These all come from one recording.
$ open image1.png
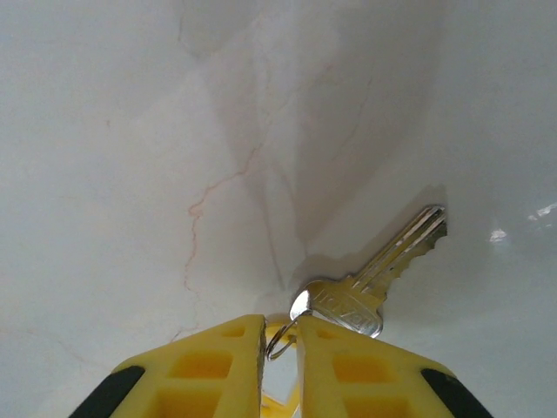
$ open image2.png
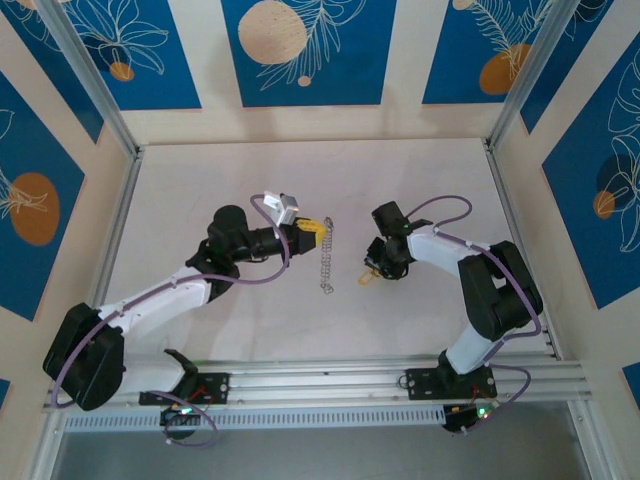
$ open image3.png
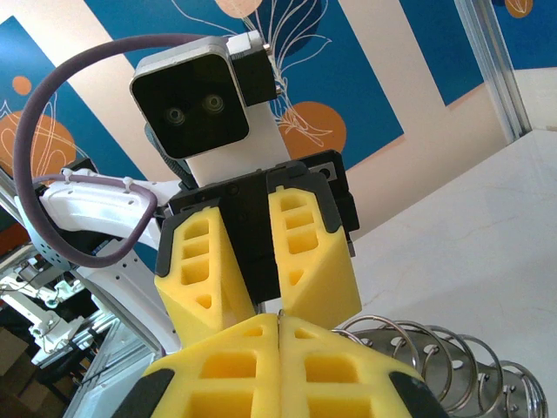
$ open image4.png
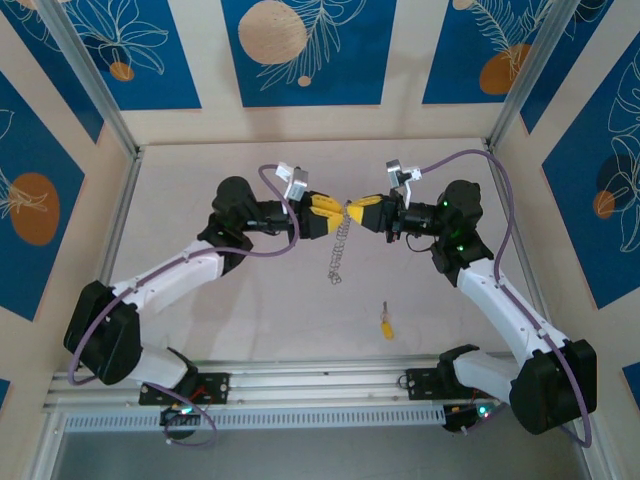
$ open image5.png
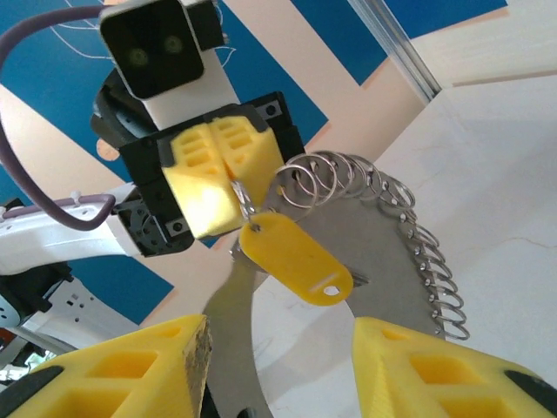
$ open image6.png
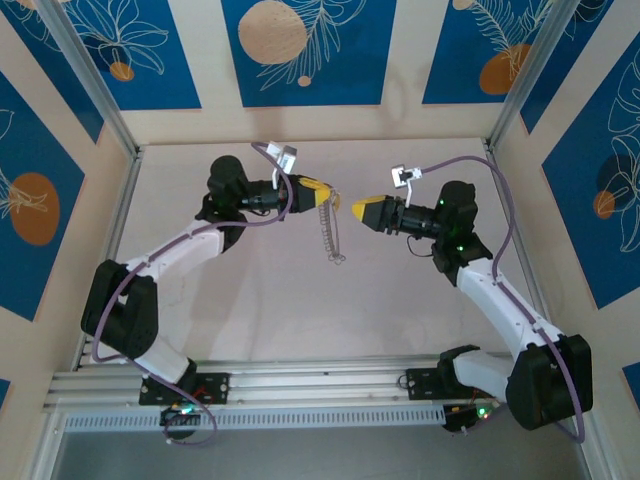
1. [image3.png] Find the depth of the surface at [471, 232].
59 cm
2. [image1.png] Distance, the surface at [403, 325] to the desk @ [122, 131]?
9 cm
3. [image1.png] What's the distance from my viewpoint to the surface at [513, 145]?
7 cm
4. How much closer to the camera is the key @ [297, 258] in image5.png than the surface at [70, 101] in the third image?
56 cm
